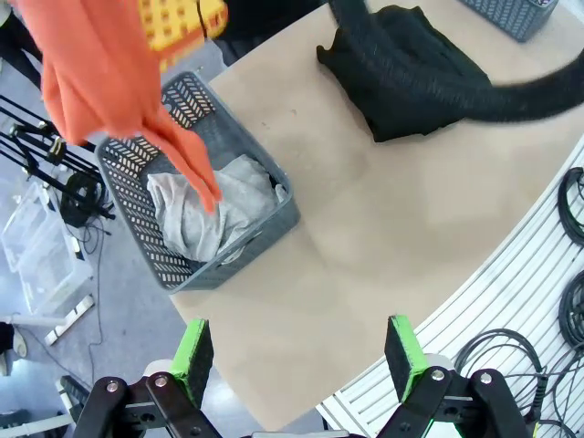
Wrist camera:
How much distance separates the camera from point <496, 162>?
around 48.3 cm

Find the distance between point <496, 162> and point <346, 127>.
around 27.3 cm

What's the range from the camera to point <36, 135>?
around 99.7 cm

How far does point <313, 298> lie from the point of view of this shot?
around 49.2 cm

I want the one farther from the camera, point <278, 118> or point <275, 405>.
point <278, 118>

